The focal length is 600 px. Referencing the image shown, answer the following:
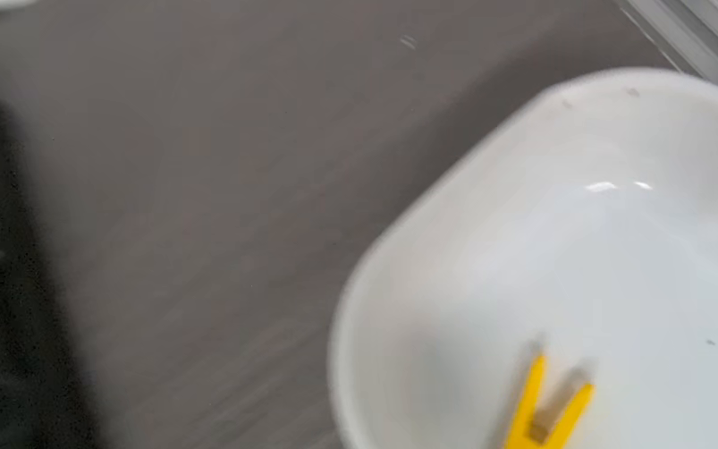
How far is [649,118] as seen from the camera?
207mm

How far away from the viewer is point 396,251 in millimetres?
207

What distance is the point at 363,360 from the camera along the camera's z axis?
8.16 inches

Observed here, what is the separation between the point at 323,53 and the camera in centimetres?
32.5

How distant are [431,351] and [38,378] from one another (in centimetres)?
16.8

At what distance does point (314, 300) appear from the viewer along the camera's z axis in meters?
0.279

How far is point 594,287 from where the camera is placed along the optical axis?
9.41 inches

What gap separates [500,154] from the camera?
20.8 centimetres

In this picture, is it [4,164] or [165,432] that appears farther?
[4,164]

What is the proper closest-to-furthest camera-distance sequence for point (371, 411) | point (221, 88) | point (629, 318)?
point (371, 411), point (629, 318), point (221, 88)

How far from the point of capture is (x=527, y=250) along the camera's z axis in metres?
0.249

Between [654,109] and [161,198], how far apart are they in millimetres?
240

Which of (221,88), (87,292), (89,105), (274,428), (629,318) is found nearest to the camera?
(629,318)

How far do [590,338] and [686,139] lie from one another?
81 mm

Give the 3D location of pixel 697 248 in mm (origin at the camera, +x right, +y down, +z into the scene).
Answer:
(133, 8, 225)

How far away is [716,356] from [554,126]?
0.105 m

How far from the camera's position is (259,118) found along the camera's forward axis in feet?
1.060

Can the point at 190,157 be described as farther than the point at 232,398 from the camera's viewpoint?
Yes

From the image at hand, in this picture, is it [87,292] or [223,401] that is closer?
[223,401]

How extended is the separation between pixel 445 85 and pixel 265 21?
0.116m

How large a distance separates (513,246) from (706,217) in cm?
7.5

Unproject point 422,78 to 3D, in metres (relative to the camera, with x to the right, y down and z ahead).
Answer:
(0.033, -0.071, 0.302)

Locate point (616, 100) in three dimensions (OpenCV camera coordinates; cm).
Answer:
(9.2, -4.1, 20.4)
